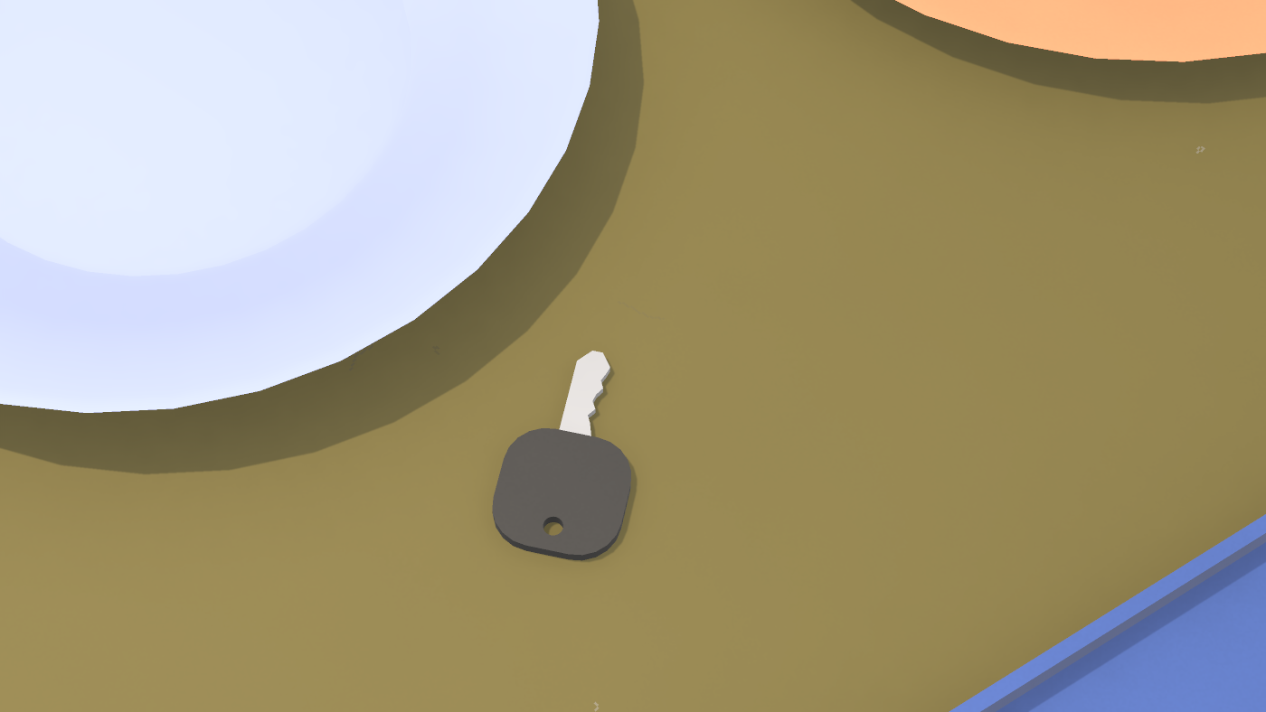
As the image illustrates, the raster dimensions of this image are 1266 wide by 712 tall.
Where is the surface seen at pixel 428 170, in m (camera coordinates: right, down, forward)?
(-0.043, -0.039, 0.464)

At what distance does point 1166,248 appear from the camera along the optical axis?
46.9 centimetres

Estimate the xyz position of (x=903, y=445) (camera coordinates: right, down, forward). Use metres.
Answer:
(0.055, 0.018, 0.447)

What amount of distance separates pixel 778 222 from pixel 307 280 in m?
0.100

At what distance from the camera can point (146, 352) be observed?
0.436 metres

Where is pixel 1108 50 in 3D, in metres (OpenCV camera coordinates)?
(0.102, -0.065, 0.473)

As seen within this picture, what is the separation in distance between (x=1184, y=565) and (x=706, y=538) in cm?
9.2

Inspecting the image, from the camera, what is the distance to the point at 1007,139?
48.1 cm

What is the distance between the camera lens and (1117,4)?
1.583 ft

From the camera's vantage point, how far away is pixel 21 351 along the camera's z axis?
1.425ft

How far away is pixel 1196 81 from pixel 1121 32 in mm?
25

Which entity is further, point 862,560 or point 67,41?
point 67,41

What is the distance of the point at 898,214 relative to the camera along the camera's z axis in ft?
1.548

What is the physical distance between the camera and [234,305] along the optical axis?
0.448 m

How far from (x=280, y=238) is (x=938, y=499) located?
146mm

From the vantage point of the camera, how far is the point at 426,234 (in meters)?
0.449

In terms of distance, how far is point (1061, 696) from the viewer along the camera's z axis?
0.420 metres

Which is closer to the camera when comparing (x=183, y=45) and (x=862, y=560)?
(x=862, y=560)

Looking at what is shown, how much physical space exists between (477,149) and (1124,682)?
169mm

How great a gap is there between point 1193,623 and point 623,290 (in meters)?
0.133
